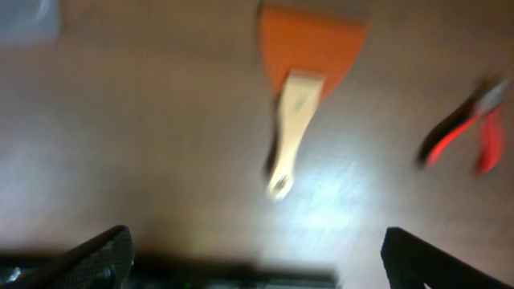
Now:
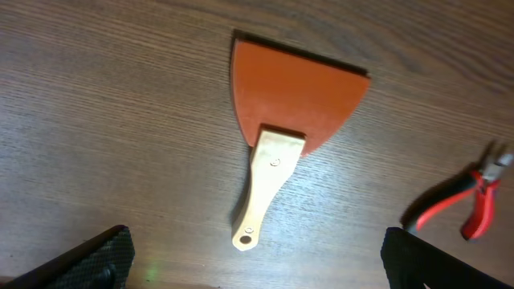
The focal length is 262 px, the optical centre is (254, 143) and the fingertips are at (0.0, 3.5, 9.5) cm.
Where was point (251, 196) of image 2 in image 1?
[282, 142]
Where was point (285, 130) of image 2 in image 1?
[305, 76]
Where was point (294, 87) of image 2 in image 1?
[309, 39]
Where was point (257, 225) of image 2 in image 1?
[290, 167]
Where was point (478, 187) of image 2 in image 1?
[479, 117]
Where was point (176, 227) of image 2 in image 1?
[216, 184]
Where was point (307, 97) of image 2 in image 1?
[319, 47]
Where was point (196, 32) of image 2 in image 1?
[230, 6]
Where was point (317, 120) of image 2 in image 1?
[330, 66]
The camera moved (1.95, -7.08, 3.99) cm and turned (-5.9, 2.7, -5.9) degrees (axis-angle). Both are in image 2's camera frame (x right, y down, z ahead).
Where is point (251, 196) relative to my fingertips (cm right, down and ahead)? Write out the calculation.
In image 1: (282, 142)
Lens distortion: small
Corrected for the turn = (282, 142) rotated by (5.9, -2.7, 5.9) degrees = (271, 117)
Parallax in y = 117 − 196 = -79 px
Pixels from centre = 117 − 143 = -26 px
Depth = (focal length × move down − pixels from centre × move ahead) ÷ parallax = (262 × (-7.08) − (-26) × 3.99) ÷ (-79) = (-1854.96 − (-103.74)) ÷ (-79) = -1751.22 ÷ (-79) = 22.2 cm
Right of the camera = (x − centre x) × depth ÷ focal length = (251 − 254) × 22.2 ÷ 262 = -0.3 cm
Down from the camera = (y − centre y) × depth ÷ focal length = (196 − 143) × 22.2 ÷ 262 = 4.5 cm
From the fingertips = (right, down, depth) − fingertips = (-0.3, 4.5, 22.2) − (0.0, 3.5, 9.5) = (-0.3, 1.0, 12.7) cm
Between the fingers? no
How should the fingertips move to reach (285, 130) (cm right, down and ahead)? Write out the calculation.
In image 1: (305, 76)
Lens distortion: small
Corrected for the turn = (305, 76) rotated by (5.9, -2.7, 5.9) degrees = (302, 52)
Parallax in y = 52 − 130 = -78 px
Pixels from centre = 52 − 143 = -91 px
Depth = (focal length × move down − pixels from centre × move ahead) ÷ parallax = (262 × (-7.08) − (-91) × 3.99) ÷ (-78) = (-1854.96 − (-363.09)) ÷ (-78) = -1491.87 ÷ (-78) = 19.1 cm
Right of the camera = (x − centre x) × depth ÷ focal length = (285 − 254) × 19.1 ÷ 262 = 2.3 cm
Down from the camera = (y − centre y) × depth ÷ focal length = (130 − 143) × 19.1 ÷ 262 = -0.9 cm
From the fingertips = (right, down, depth) − fingertips = (2.3, -0.9, 19.1) − (0.0, 3.5, 9.5) = (2.3, -4.4, 9.6) cm
Between the fingers? no
